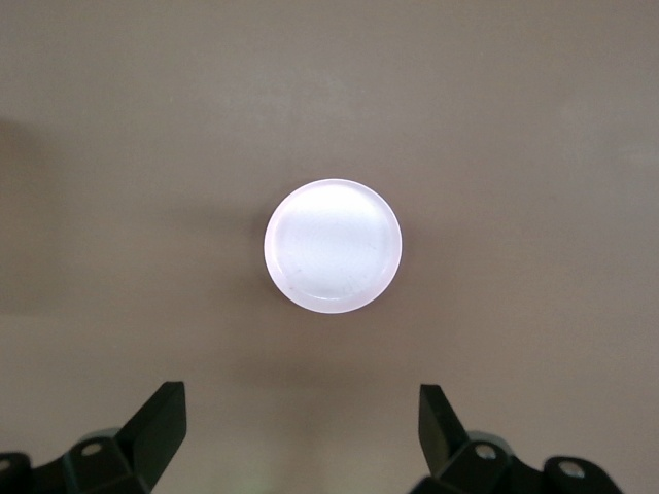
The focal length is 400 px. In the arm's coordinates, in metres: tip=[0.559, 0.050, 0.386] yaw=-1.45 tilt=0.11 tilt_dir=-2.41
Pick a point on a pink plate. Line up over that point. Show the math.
Pink plate: at (333, 244)
Spot straight below the gripper: (303, 235)
Gap right in the image ≈ 0.041 m
Gap up in the image ≈ -0.014 m
Image right, in the arm's axes = (cos(yaw), sin(yaw)) = (cos(-1.45), sin(-1.45)) = (0.121, -0.993)
Image up, in the arm's axes = (-sin(yaw), cos(yaw)) = (0.993, 0.121)
Move = gap right × image right + gap up × image up = 0.041 × (0.121, -0.993) + (-0.014) × (0.993, 0.121) = (-0.009, -0.042) m
New position = tip + move = (0.559, 0.050) + (-0.009, -0.042) = (0.550, 0.008) m
Distance to move = √((-0.009)² + (-0.042)²) = 0.043 m
Already lined up (within 0.02 m)? 0.043 ≥ 0.02, so no
